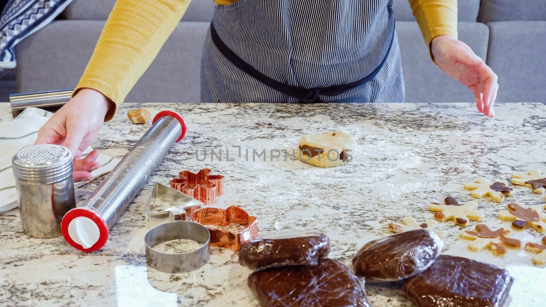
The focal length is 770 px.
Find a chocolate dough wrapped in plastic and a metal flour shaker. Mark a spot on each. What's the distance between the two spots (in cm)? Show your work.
Chocolate dough wrapped in plastic: pixel (397, 256), depth ≈ 96.2 cm
Metal flour shaker: pixel (44, 187), depth ≈ 105.0 cm
Gap across the image ≈ 47.7 cm
Depth gap = 105.0 - 96.2 = 8.8 cm
Total distance = √(gap across the image² + depth gap²) = √(47.7² + 8.8²) = 48.5 cm
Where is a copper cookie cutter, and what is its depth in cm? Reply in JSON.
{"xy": [228, 226], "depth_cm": 111.8}
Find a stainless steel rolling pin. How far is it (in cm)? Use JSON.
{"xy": [121, 185], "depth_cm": 113.3}
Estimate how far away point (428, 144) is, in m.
1.43
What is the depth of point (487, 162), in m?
1.35
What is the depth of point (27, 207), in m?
1.07
